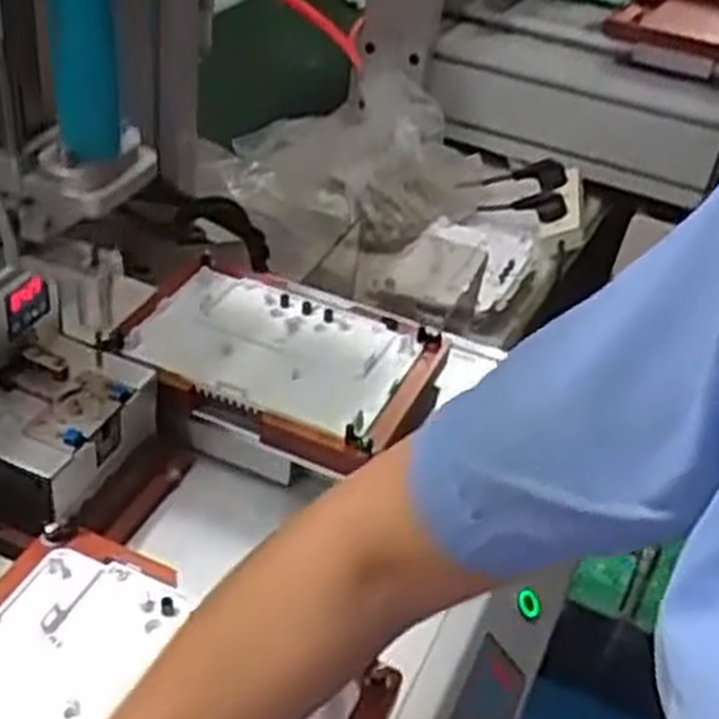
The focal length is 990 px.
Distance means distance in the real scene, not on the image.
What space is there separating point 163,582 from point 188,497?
0.477 ft

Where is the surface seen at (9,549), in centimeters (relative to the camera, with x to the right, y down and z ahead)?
(-21.6, 11.7, 58.7)

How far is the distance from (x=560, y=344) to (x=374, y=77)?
980mm

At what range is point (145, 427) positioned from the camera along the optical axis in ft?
2.21

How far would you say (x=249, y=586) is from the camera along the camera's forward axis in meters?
0.40

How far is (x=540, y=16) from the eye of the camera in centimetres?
136.8

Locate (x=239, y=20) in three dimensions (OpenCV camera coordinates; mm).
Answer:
(-157, -428, 1312)

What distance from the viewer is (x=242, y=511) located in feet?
2.20

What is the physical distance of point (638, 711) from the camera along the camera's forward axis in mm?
1100

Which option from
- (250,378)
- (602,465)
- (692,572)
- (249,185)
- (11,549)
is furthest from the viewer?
(249,185)

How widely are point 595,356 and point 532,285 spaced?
851mm

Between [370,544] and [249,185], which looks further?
[249,185]

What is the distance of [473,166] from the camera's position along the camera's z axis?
1.28m

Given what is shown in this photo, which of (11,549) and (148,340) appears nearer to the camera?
(11,549)

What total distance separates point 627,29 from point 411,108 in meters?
0.28

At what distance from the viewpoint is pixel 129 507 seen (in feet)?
2.14

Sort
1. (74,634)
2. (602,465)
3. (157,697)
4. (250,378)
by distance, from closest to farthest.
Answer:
(602,465), (157,697), (74,634), (250,378)

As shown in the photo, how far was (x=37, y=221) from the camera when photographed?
20.23 inches

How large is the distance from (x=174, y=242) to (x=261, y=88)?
28.34 inches

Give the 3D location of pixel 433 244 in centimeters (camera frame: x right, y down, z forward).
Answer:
(8.1, -12.6, 115.2)

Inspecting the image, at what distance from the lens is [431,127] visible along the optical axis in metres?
1.26

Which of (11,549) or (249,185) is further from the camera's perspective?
(249,185)

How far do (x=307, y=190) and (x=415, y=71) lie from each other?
19.3 centimetres
